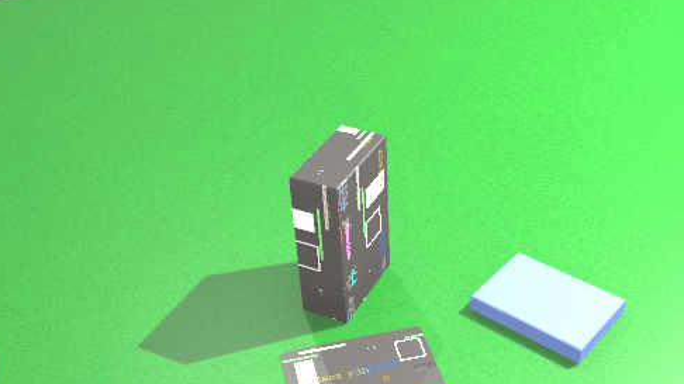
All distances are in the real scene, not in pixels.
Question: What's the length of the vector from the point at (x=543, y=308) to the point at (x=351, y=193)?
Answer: 13.6 cm.

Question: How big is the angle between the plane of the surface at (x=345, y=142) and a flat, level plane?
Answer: 0 degrees.

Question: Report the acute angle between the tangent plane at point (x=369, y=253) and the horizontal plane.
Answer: 90 degrees.

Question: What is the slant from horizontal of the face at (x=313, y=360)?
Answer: 0 degrees.

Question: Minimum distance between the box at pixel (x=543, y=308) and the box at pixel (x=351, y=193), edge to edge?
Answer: 6.3 cm.

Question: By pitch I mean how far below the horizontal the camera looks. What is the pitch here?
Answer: 35 degrees.

